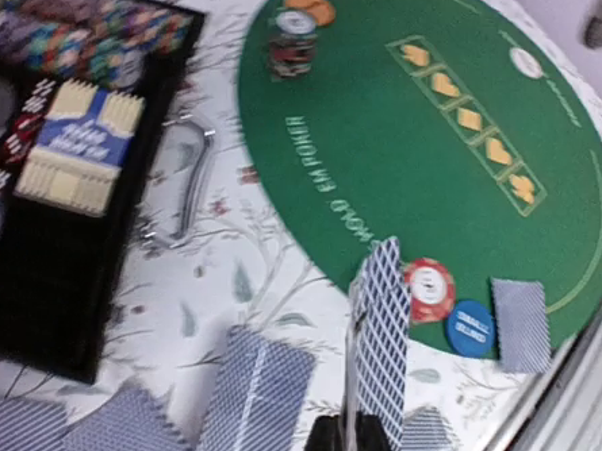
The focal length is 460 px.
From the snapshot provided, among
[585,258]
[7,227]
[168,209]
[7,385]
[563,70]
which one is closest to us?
[7,385]

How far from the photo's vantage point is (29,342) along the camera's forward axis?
0.785 ft

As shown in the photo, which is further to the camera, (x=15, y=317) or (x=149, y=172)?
(x=149, y=172)

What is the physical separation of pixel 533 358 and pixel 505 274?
0.263ft

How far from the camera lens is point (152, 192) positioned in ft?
1.043

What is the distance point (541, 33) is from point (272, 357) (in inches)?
24.09

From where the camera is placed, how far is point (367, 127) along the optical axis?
0.396m

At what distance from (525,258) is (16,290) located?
0.416m

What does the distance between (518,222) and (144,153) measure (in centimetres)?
34.1

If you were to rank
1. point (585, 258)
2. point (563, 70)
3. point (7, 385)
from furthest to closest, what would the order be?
point (563, 70), point (585, 258), point (7, 385)

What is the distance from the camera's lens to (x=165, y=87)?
0.313 meters

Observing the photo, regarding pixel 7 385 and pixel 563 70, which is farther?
pixel 563 70

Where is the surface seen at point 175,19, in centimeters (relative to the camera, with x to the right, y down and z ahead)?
(-10.1, -15.8, 32.6)

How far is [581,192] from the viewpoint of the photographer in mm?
465

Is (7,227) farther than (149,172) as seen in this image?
No

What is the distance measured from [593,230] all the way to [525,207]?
0.361ft

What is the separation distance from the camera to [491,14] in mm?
547

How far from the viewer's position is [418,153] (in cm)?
40.4

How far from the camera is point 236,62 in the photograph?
1.254 feet

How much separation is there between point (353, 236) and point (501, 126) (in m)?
0.235

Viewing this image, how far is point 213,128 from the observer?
0.351 metres

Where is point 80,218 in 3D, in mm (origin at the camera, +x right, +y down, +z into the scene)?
(-141, -3, 273)

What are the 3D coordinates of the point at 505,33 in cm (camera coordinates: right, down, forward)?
(27.1, -25.9, 53.9)
